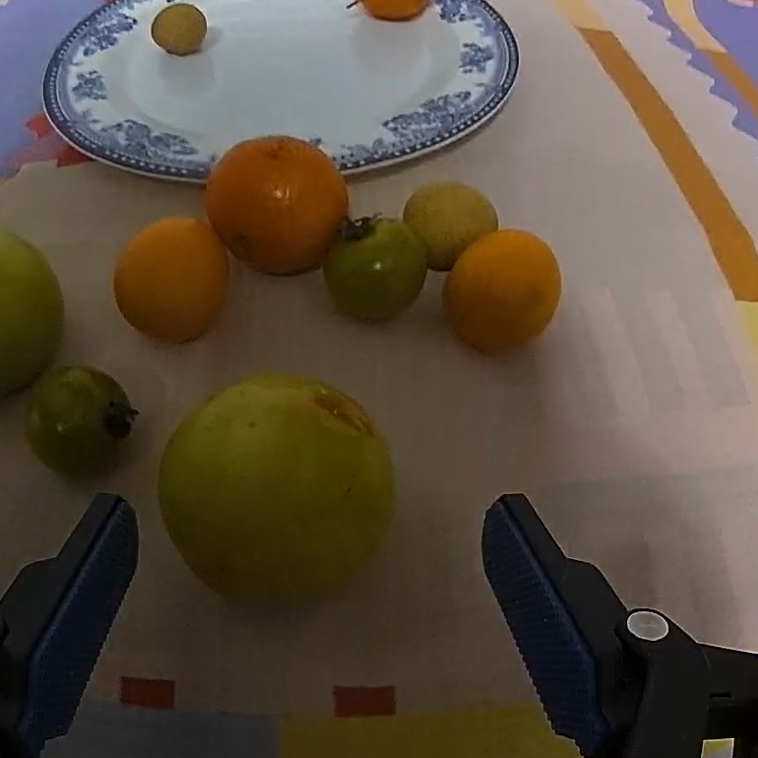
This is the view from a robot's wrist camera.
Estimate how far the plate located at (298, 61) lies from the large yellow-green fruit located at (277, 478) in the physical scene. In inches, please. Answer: 8.5 in
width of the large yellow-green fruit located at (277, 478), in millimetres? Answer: 45 mm
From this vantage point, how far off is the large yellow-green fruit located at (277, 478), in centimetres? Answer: 10.4 cm
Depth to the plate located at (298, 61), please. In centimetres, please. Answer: 25.8 cm
